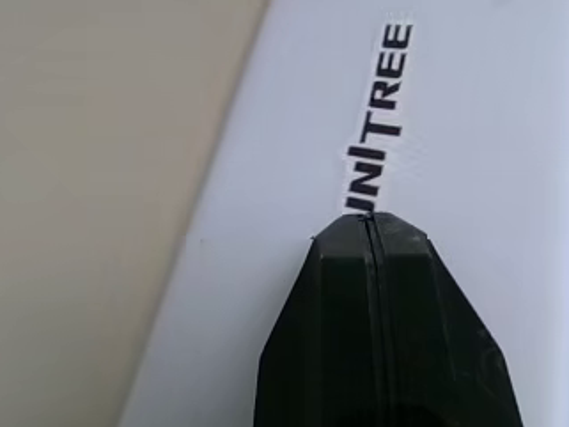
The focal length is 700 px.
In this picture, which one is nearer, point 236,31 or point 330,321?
point 330,321

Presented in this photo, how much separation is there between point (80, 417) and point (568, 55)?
12.9cm

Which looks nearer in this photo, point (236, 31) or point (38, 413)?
point (38, 413)

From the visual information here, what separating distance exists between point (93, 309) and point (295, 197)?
0.06m

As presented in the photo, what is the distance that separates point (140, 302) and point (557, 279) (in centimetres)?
10.1

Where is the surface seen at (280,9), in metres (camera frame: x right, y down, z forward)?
(-0.001, -0.053, 0.181)

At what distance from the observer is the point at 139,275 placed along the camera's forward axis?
17.7 centimetres

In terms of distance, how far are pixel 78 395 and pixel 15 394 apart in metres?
0.01

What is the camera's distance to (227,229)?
0.499 ft

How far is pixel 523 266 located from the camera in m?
0.12

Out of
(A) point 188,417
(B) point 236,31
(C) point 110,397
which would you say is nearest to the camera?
(A) point 188,417

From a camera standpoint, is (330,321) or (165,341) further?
(165,341)

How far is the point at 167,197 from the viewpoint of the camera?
0.616 ft

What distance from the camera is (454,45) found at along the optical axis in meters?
0.15

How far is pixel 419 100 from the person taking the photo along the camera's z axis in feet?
0.47

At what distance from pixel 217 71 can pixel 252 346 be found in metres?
0.10

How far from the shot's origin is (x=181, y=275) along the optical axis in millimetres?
151

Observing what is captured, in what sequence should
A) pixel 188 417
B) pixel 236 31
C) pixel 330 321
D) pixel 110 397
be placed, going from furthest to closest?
pixel 236 31 > pixel 110 397 > pixel 188 417 > pixel 330 321

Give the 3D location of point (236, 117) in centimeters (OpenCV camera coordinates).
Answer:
(-1.1, -2.3, 16.9)

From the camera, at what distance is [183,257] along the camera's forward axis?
0.15 metres

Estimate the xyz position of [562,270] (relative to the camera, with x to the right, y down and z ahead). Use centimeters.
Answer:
(4.6, 0.9, 11.3)

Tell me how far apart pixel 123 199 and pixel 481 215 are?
10.0cm

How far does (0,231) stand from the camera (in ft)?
0.59
